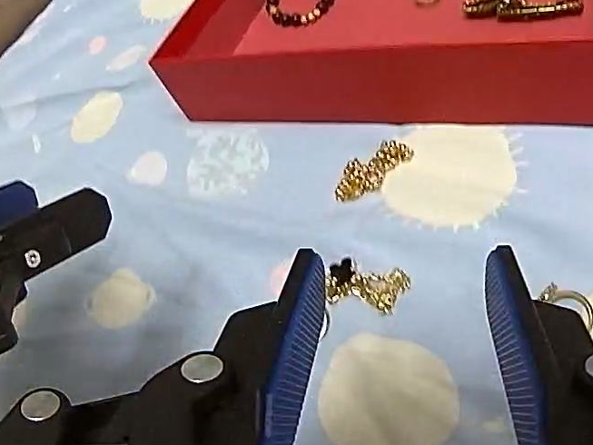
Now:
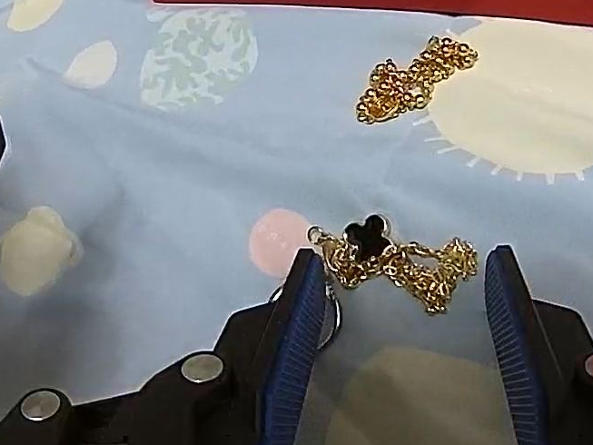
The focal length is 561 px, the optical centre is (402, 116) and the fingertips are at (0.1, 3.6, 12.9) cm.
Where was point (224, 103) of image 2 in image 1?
[248, 194]
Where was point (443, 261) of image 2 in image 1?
[388, 283]
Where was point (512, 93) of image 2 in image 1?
[435, 175]
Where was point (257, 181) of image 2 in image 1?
[272, 243]
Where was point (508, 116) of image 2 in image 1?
[431, 191]
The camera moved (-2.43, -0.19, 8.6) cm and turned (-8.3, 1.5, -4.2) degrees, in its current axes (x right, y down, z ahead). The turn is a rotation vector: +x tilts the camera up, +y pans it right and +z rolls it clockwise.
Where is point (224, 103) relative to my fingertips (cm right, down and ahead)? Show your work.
Match in image 1: (248, 194)
Lens distortion: small
With the camera's turn undone = (248, 194) rotated by (8.3, -1.5, 4.2) degrees = (231, 101)
Shift in x = 231 − 224 = 7 px, too small to triangulate
Depth ≈ 17.9 cm
Right of the camera ≈ -5.9 cm
Down from the camera ≈ -0.4 cm
Offset = (right, down, depth) − fingertips = (-5.9, -0.4, 17.9) − (0.1, 3.6, 12.9) = (-6.0, -4.0, 5.0) cm
Would closing now pinch that exact spot? no
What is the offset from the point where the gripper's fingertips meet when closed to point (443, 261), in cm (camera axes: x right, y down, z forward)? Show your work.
Match in image 1: (388, 283)
Lens distortion: small
With the camera's turn undone = (388, 283) rotated by (8.3, -1.5, 4.2) degrees = (365, 196)
Shift in x = 365 − 443 = -78 px
Pixels from centre = 365 − 402 = -37 px
Depth = (focal length × move right − pixels from centre × move ahead) ÷ shift = (561 × (-2.43) − (-37) × 8.6) ÷ (-78) = (-1363.23 − (-318.2)) ÷ (-78) = -1045.03 ÷ (-78) = 13.4 cm
Right of the camera ≈ 1.0 cm
Down from the camera ≈ 3.6 cm
Offset = (right, down, depth) − fingertips = (1.0, 3.6, 13.4) − (0.1, 3.6, 12.9) = (0.9, 0.0, 0.5) cm
Would closing now pinch that exact spot? yes
